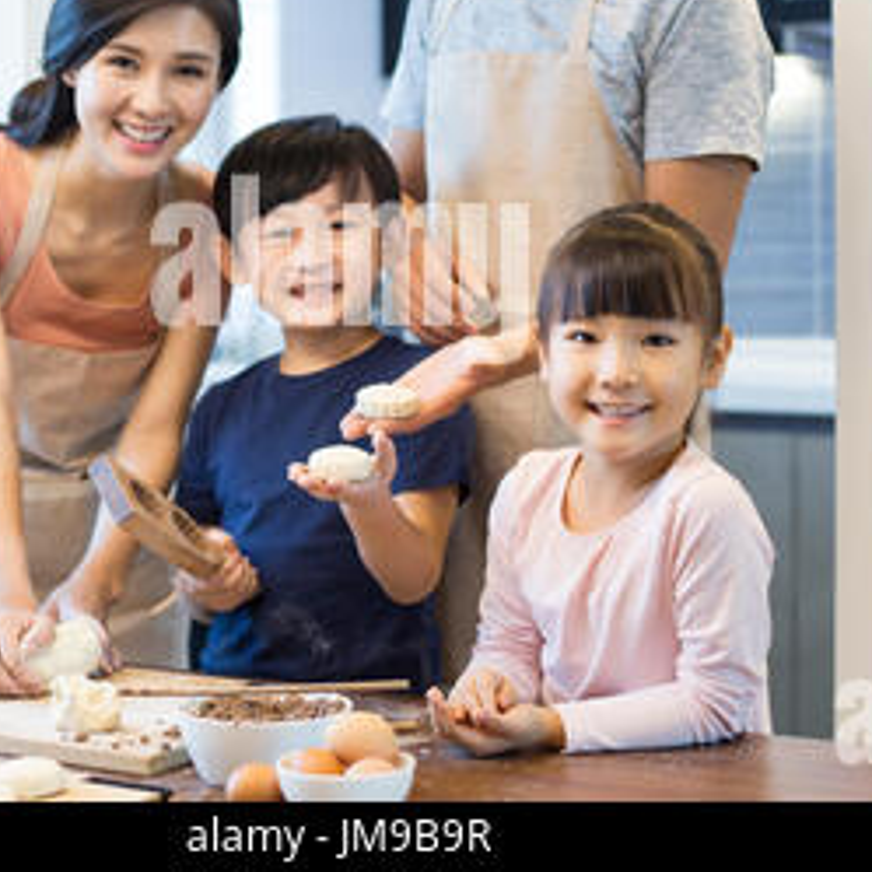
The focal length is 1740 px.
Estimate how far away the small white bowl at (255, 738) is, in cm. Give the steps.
Opposite edges: (191, 765), (349, 699)
Actual span ≈ 12.1 cm
Span in pixels = √((349 − 191)² + (765 − 699)²) = 171 px
Distance from the camera = focal length × actual span / span in pixels = 1740 × 12.1 / 171 = 123.1 cm
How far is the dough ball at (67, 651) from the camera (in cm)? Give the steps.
Opposite edges: (31, 659), (106, 659)
Actual span ≈ 6.4 cm
Span in pixels = 106 − 31 = 75 px
Distance from the camera = focal length × actual span / span in pixels = 1740 × 6.4 / 75 = 148.5 cm
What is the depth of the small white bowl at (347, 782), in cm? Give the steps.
Opposite edges: (280, 789), (415, 776)
Actual span ≈ 8.8 cm
Span in pixels = √((415 − 280)² + (789 − 776)²) = 136 px
Distance from the camera = focal length × actual span / span in pixels = 1740 × 8.8 / 136 = 112.6 cm
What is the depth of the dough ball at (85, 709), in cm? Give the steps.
Opposite edges: (50, 704), (121, 704)
Actual span ≈ 5.4 cm
Span in pixels = 121 − 50 = 71 px
Distance from the camera = focal length × actual span / span in pixels = 1740 × 5.4 / 71 = 132.3 cm
